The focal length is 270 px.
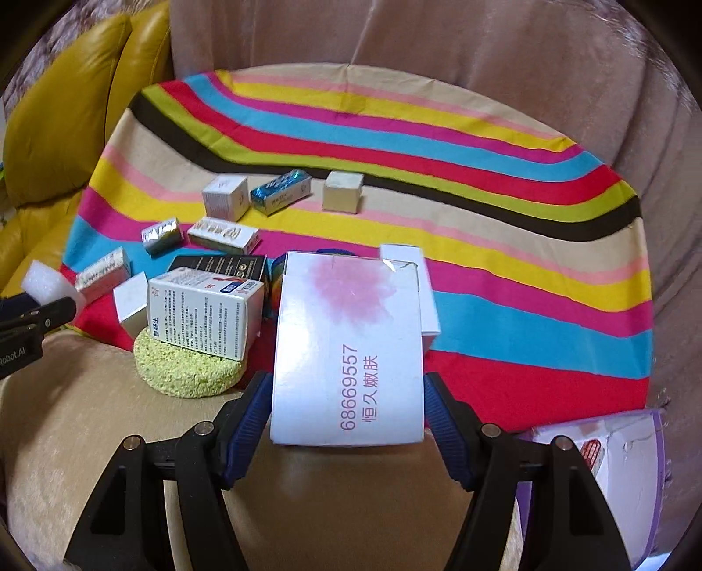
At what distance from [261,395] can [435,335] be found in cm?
11.6

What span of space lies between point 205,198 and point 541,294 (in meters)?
0.397

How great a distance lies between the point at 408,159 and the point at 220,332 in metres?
0.427

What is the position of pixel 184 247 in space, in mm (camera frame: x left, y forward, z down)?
(174, 250, -59)

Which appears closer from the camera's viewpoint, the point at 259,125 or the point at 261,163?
the point at 261,163

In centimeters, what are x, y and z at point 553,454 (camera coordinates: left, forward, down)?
(-6.4, 5.5, 4.7)

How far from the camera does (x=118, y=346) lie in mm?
172

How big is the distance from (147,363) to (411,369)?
0.138m

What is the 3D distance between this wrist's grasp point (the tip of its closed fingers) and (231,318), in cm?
6.9

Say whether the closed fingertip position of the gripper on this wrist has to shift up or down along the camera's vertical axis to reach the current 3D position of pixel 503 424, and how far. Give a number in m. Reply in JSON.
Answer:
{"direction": "down", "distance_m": 0.057}

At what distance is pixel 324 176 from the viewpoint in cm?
36.0

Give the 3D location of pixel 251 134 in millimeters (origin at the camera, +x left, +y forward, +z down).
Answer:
(175, 406, -311)

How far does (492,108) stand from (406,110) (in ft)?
0.658

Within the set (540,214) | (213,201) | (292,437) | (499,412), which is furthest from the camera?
(540,214)

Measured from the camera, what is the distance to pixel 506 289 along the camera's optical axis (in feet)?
0.829

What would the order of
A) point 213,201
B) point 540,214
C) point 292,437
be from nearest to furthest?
point 292,437
point 213,201
point 540,214

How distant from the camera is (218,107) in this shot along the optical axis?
0.375 meters

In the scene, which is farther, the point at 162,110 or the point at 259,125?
the point at 259,125

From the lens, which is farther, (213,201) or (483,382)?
(213,201)

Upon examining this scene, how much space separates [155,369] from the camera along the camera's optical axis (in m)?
0.117

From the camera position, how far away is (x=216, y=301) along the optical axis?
13.4 centimetres

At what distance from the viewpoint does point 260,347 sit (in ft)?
0.626

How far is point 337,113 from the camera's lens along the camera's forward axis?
455 mm

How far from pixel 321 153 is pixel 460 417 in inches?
17.62

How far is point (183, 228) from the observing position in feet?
0.882

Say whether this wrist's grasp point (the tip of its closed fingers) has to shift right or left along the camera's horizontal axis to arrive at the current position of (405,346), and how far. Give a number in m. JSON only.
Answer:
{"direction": "right", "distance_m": 0.024}

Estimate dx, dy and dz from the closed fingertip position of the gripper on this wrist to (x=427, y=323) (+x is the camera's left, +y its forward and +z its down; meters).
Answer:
(-0.051, 0.040, -0.023)
